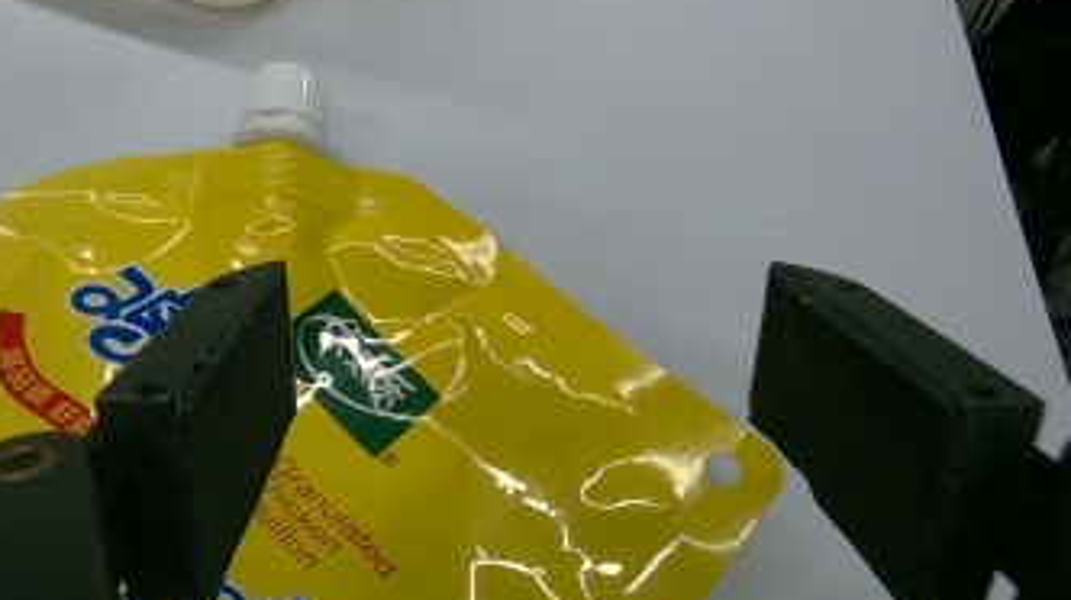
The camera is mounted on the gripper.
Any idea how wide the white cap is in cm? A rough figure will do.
around 2 centimeters
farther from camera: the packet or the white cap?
the white cap
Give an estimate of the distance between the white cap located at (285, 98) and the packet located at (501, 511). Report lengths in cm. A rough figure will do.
around 10 centimeters
